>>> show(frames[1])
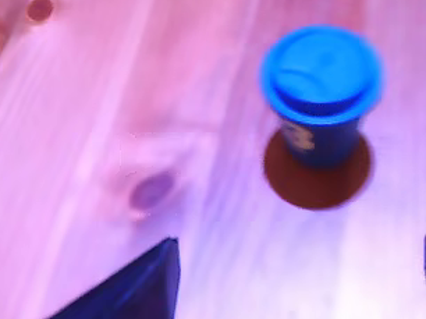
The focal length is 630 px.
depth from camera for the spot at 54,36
~256 millimetres
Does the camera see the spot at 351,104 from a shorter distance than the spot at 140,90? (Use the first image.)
yes
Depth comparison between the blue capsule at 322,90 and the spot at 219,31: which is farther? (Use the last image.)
the spot at 219,31
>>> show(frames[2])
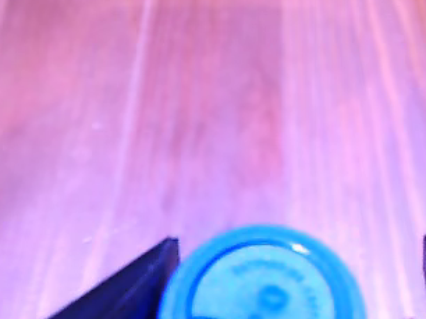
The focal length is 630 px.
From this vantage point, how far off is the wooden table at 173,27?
~208 millimetres
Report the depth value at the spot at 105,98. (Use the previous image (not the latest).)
~237 millimetres
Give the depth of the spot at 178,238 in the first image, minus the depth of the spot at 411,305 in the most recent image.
53 millimetres
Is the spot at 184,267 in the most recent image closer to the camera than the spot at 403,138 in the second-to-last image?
yes
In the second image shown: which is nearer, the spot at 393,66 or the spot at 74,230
the spot at 74,230
